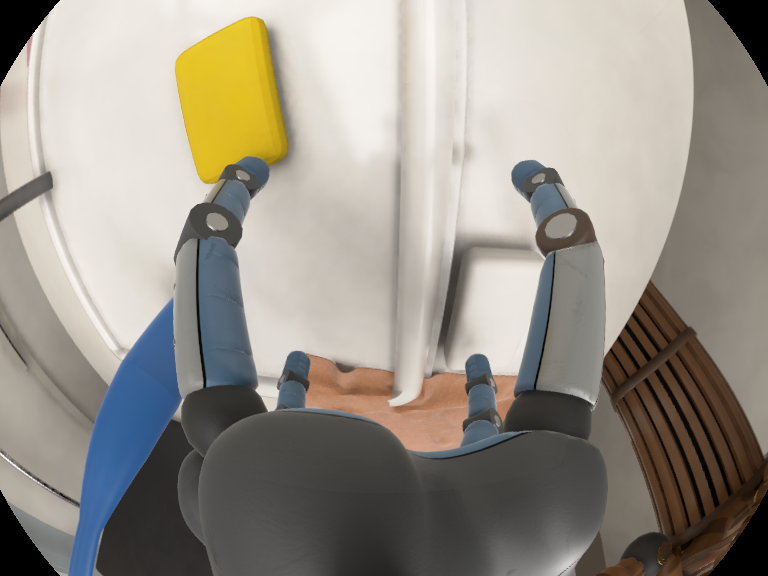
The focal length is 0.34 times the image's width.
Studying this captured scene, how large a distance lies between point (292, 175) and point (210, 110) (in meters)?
0.08

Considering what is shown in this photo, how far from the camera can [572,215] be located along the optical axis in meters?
0.07

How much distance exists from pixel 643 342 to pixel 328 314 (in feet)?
2.93

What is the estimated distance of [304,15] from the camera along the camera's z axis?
0.344 feet

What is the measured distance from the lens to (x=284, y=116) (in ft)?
0.50

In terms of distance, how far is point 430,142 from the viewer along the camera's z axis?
0.15m

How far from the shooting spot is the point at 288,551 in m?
0.02

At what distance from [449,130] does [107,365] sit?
934 mm

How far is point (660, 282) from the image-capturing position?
103.1 cm

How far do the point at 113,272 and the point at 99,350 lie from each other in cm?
44.0

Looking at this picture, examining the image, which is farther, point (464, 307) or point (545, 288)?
point (464, 307)

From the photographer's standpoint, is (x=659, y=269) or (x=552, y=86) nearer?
(x=552, y=86)

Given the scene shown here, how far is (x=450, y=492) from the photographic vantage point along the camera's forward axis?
3.6 centimetres

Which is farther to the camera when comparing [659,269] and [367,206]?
[659,269]

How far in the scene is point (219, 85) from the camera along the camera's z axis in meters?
0.11

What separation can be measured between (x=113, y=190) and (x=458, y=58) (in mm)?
363

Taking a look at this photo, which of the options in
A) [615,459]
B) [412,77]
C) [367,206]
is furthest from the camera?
[615,459]

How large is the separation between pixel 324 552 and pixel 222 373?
4.5cm

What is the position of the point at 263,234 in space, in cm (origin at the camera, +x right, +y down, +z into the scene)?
(-10.4, -4.6, 20.7)

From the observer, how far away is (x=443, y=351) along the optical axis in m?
0.30

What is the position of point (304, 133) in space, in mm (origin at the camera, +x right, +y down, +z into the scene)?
(-57, -112, 160)

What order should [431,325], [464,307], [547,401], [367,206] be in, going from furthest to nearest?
[431,325], [464,307], [367,206], [547,401]

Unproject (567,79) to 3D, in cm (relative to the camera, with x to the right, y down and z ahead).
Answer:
(15.0, -17.1, 12.7)
